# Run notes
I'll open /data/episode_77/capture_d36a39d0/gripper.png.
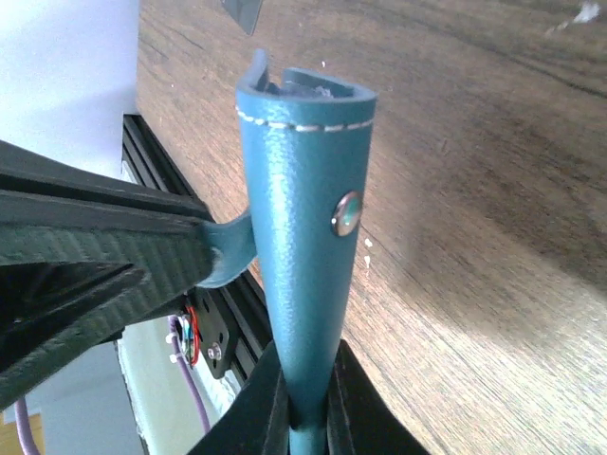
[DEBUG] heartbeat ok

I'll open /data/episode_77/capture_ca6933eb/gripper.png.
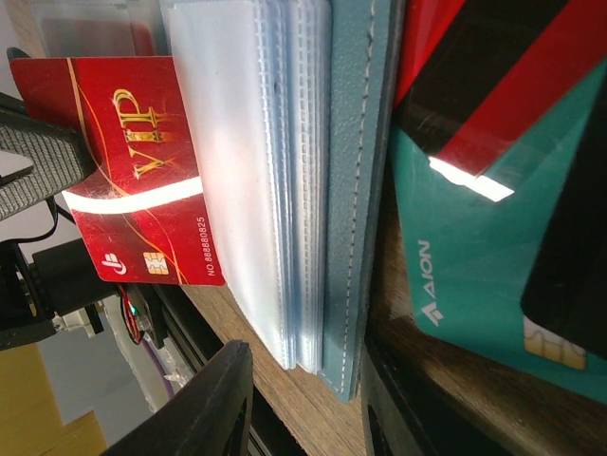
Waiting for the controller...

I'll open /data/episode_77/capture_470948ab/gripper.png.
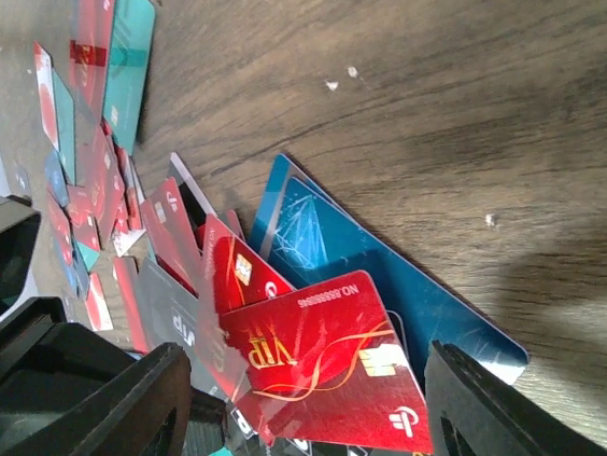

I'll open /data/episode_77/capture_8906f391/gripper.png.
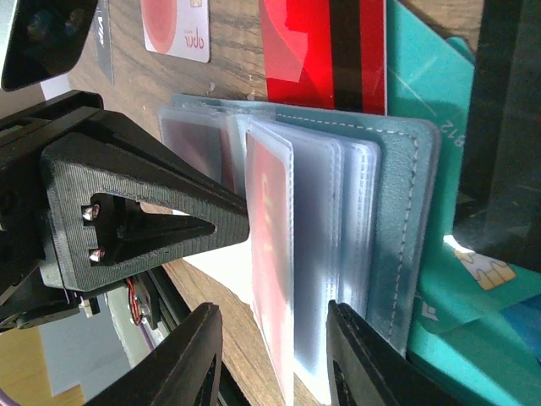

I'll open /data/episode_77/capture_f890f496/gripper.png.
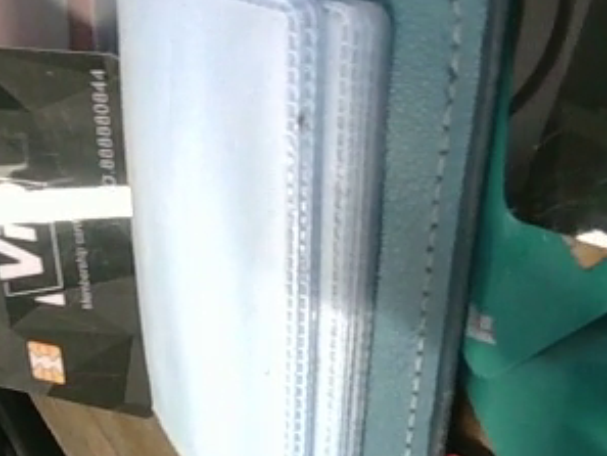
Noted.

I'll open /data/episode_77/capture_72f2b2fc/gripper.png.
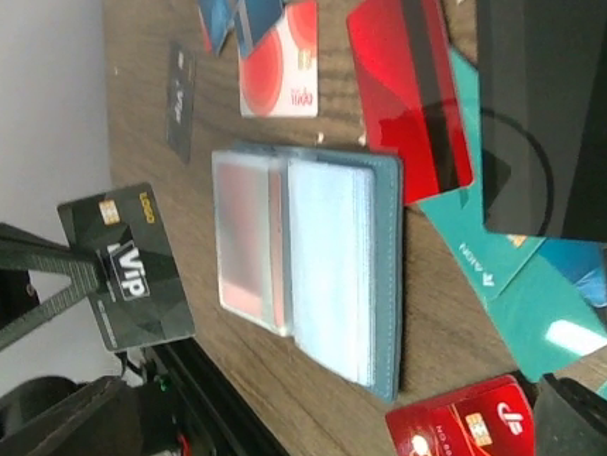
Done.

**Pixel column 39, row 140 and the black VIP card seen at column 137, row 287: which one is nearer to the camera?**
The black VIP card seen at column 137, row 287, I think.

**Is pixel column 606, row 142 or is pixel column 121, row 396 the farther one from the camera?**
Looks like pixel column 606, row 142.

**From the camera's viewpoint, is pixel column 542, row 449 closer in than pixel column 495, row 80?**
Yes.

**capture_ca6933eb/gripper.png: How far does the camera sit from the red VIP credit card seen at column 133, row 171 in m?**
0.122m from the camera.

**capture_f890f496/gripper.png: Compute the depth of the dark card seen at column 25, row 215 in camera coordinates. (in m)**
The depth is 0.162m.

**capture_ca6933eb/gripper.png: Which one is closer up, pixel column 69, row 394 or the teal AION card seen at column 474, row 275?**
That's the teal AION card seen at column 474, row 275.

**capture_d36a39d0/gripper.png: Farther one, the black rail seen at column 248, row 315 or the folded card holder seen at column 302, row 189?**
The black rail sits farther back.

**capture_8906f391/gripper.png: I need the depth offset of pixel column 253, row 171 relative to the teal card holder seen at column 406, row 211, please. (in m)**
by 0.037m

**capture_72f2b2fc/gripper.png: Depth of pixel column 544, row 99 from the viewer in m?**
Around 0.154m.

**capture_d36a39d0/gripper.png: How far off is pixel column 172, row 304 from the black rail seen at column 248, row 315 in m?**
About 0.093m.

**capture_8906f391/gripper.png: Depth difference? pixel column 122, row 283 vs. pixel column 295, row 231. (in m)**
Just about 0.326m.

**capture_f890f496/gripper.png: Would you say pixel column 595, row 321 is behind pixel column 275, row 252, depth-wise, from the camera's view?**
No.

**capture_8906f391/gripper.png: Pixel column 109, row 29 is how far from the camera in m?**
Around 0.265m.

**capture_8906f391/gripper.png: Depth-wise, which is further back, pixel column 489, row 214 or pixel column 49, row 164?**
The more distant is pixel column 49, row 164.

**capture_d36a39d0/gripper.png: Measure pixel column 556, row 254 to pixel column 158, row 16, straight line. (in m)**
Looks like 0.409m.

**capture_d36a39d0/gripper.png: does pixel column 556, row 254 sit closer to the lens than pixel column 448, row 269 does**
Yes.

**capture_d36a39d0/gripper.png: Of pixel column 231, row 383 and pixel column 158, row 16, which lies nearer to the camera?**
I'd say pixel column 231, row 383.

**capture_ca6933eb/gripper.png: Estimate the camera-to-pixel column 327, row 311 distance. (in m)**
0.092m or so.

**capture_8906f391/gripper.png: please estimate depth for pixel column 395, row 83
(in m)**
It's about 0.081m away.

